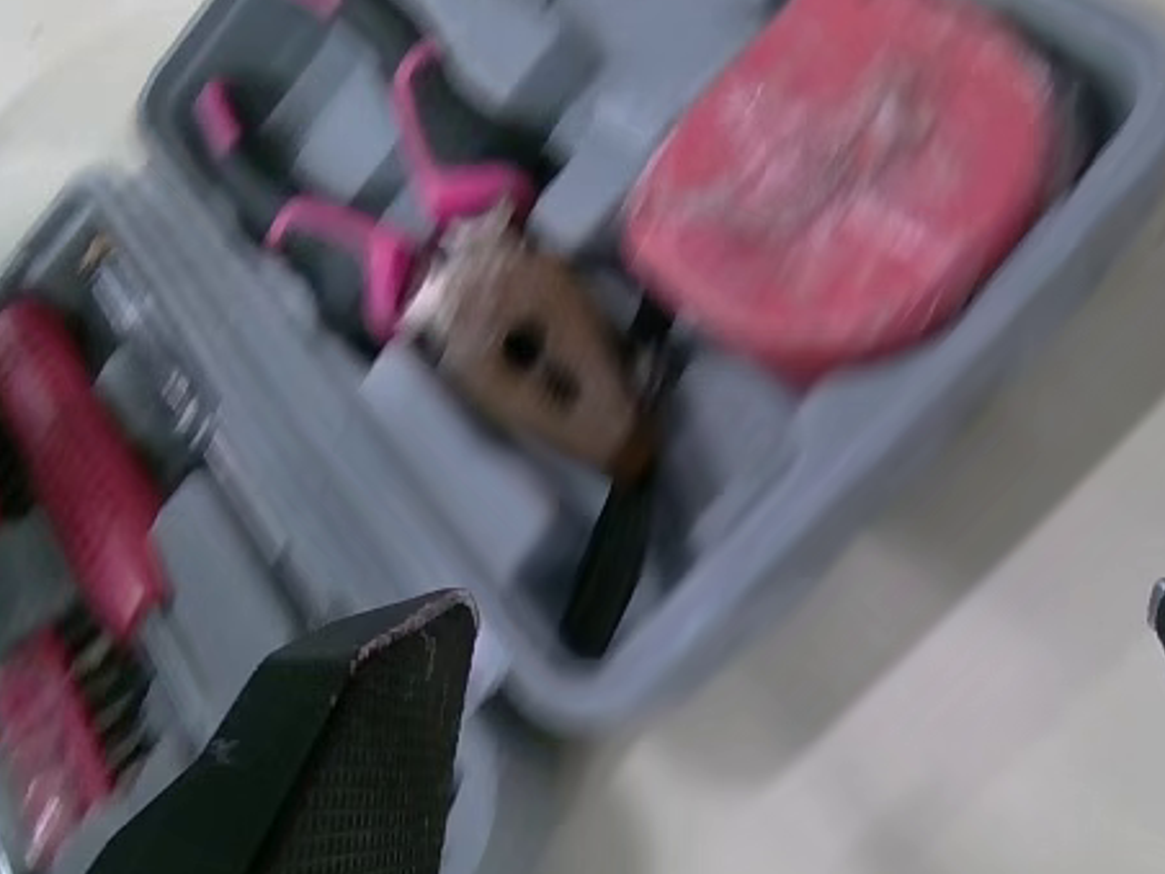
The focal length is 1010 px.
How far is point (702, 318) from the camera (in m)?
0.141
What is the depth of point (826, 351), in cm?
13.1
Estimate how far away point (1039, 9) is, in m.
0.131
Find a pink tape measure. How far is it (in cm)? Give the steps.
Location: (864, 163)
Edge pixels: (714, 338), (992, 16)
Size in pixels = sqrt((992 - 714)^2 + (338 - 16)^2) = 425 px
True size ≈ 5.5 cm
Depth = focal length * true size / size in pixels = 1010 * 5.5 / 425 = 13.1 cm
